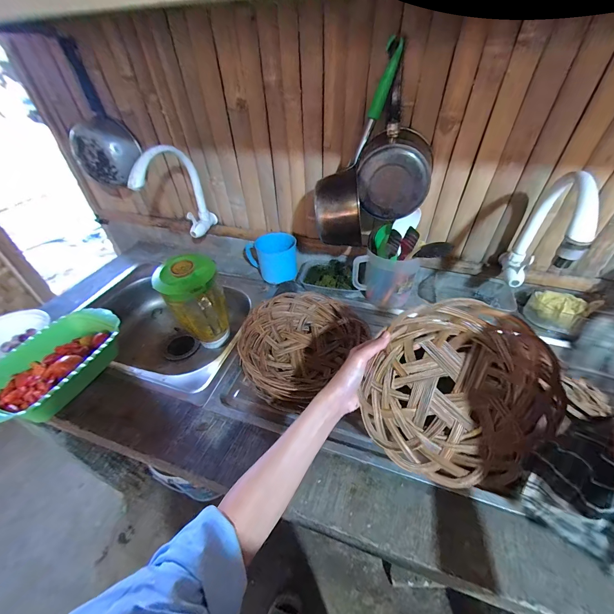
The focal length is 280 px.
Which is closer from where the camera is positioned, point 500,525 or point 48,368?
point 500,525

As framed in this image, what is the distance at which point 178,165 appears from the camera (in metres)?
0.816

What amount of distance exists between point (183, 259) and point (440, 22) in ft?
2.176

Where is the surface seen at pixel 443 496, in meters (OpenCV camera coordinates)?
(0.203, 0.282, 0.421)

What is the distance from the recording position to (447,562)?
0.376 m

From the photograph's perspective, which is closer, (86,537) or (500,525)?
(500,525)

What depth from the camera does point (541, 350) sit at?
349mm

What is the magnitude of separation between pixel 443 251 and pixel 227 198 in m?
0.595

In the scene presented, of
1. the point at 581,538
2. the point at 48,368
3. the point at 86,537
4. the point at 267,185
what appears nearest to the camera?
the point at 581,538

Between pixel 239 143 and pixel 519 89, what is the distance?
0.575m

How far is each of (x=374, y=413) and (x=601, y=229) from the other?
24.28 inches

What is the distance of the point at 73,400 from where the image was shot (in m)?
0.562

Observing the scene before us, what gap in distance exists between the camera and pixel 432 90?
0.528 meters

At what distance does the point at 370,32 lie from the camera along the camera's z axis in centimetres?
49.9

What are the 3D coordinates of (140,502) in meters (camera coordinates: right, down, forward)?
(-0.711, 0.836, 1.211)

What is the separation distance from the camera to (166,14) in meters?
0.572

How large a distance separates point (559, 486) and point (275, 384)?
0.373 metres

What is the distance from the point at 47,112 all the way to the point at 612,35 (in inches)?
46.70

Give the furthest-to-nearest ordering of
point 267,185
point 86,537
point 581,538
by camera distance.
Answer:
point 86,537
point 267,185
point 581,538

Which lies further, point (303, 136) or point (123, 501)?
point (123, 501)

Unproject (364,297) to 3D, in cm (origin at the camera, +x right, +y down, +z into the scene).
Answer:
(15.3, -2.4, 75.2)

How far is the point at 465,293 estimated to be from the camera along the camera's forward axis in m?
0.749

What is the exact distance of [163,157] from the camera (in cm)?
79.4
